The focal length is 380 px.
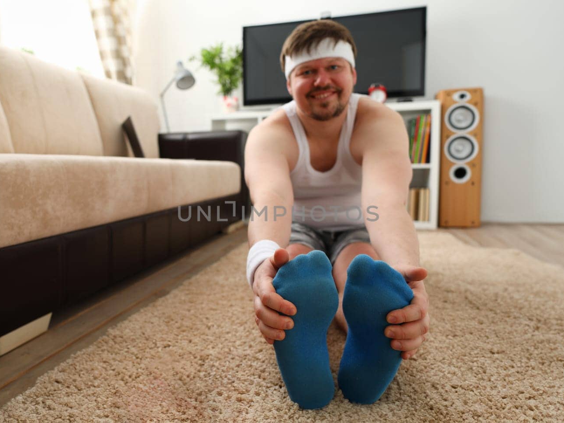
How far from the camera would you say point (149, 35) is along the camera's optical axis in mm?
3378

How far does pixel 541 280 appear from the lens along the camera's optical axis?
1399 millimetres

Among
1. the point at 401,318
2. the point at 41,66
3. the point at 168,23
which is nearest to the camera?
the point at 401,318

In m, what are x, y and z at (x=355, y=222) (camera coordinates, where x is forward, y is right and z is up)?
(1.23, 0.24, -0.04)

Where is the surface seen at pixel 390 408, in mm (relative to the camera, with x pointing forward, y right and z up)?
(661, 187, -341)

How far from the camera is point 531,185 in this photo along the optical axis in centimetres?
288

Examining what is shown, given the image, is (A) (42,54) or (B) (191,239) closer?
(B) (191,239)

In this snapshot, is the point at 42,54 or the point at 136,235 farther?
the point at 42,54

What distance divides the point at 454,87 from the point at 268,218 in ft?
8.60

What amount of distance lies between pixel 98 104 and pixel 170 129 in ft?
4.70

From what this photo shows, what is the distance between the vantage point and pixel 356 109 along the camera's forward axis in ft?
3.62

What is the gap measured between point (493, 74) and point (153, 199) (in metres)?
2.67

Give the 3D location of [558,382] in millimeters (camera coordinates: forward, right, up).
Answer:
(743, 534, -331)

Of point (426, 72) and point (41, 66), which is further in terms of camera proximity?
point (426, 72)

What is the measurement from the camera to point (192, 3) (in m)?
3.33

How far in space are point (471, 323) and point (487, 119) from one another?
232cm

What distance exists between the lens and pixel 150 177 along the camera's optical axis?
4.60 feet

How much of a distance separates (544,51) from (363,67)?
128 cm

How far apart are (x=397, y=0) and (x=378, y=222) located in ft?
9.10

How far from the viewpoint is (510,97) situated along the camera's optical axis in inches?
111

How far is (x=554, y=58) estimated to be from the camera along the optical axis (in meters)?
2.76

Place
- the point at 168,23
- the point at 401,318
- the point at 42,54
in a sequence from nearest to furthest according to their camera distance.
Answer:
the point at 401,318 → the point at 42,54 → the point at 168,23

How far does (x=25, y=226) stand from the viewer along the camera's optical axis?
0.84 metres
